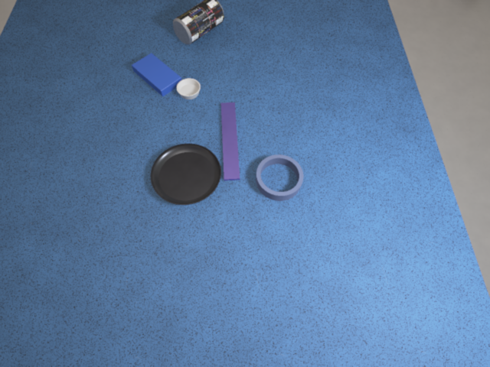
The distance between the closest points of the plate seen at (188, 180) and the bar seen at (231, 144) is 0.007 m.
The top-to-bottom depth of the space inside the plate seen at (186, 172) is 0.011 m.
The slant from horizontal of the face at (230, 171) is 0 deg.
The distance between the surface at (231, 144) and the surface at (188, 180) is 0.119 m.
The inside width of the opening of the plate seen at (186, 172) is 0.137 m.
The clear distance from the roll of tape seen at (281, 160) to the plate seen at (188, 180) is 0.069 m.
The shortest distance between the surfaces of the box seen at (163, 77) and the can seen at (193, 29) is 0.088 m.
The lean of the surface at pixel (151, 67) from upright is 90 deg.
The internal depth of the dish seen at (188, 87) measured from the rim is 0.013 m.
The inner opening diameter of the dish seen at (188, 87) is 0.050 m.
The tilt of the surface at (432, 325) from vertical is 90 deg.
